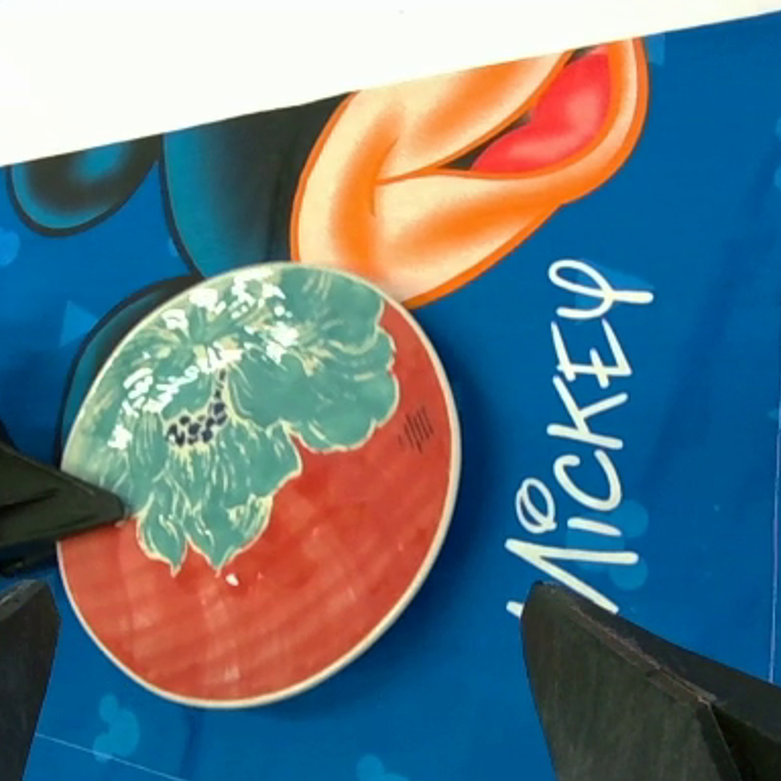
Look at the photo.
(1) How far should the end effector advance along its axis to be level with the plate near [291, 481]?
Options: 7 in | 14 in
Solution: 7 in
(2) What forward advance puts the fingertips level with the placemat near [698, 509]? Round it.
Solution: 5 in
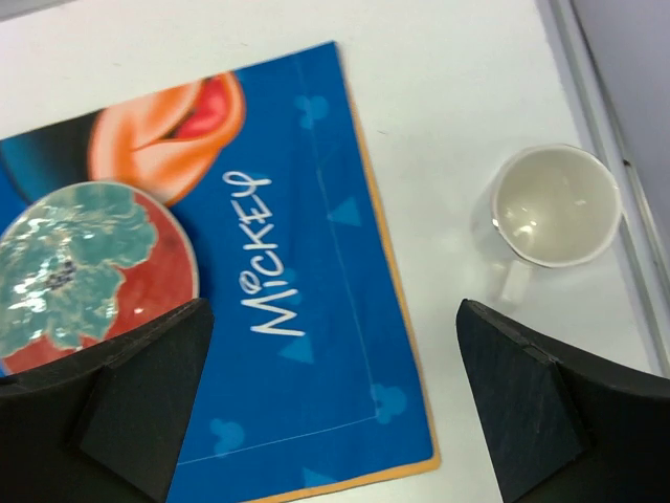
(3) How far should the end effector advance along its axis to be level with the white mug near [555, 211]?
Options: 3 in | 2 in | 10 in | 6 in
Solution: 6 in
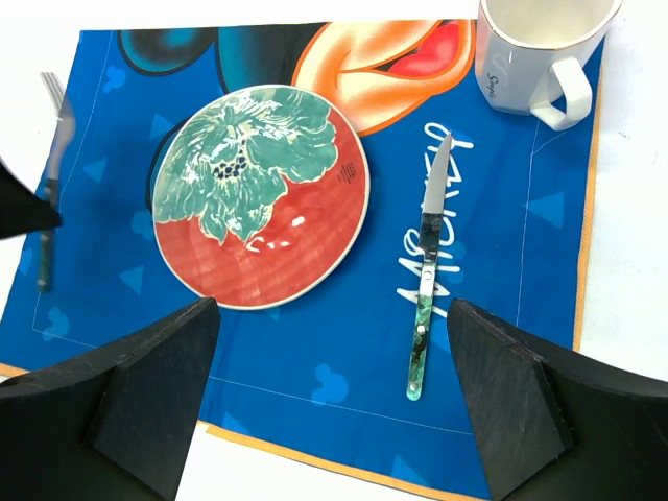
(4) How far should the end effector advance along its axis to be level with the knife near [427, 262]?
Options: 5 in | 2 in | 3 in | 1 in
Solution: 5 in
